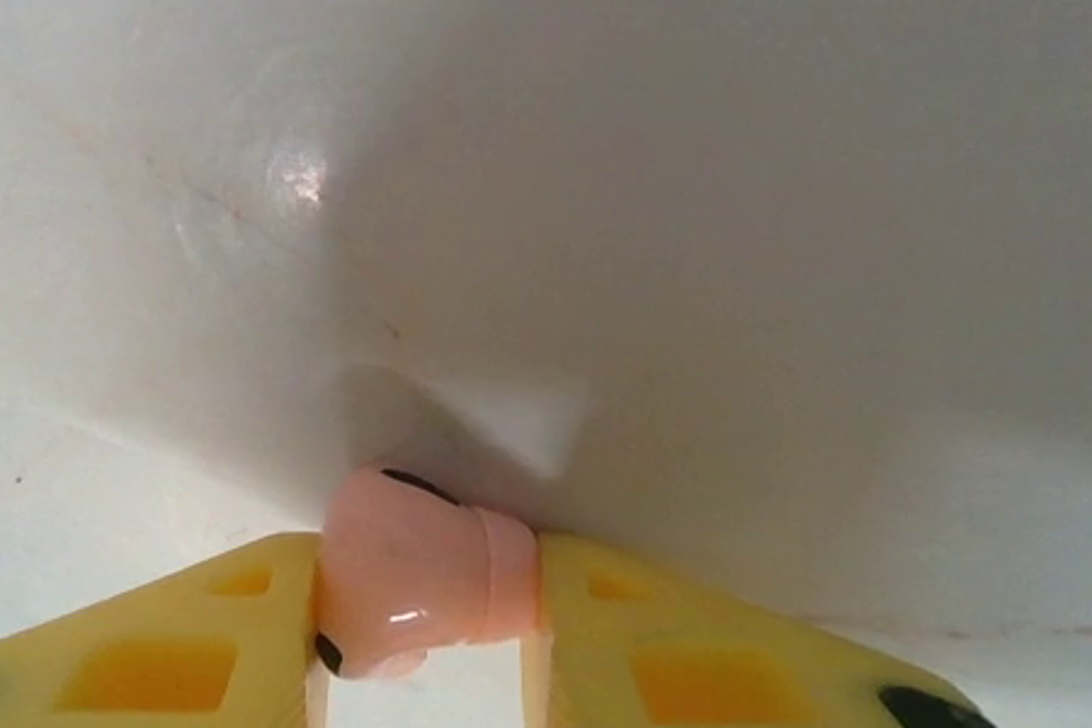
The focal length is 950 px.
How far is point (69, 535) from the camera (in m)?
0.115
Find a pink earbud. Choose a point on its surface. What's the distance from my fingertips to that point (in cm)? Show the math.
Where the fingertips would meet: at (431, 582), depth ≈ 9.4 cm
Pink earbud: at (425, 569), depth ≈ 8.5 cm
Forward = object depth - fingertip depth = 8.5 - 9.4 = -0.9 cm
Right of the fingertips ≈ -0.1 cm
Down from the fingertips ≈ -0.4 cm
Straight-line distance = √(forward² + right² + down²) = √((-0.9)² + (-0.1)² + (-0.4)²) = 1.0 cm
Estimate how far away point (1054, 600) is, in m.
0.076
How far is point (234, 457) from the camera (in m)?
0.097
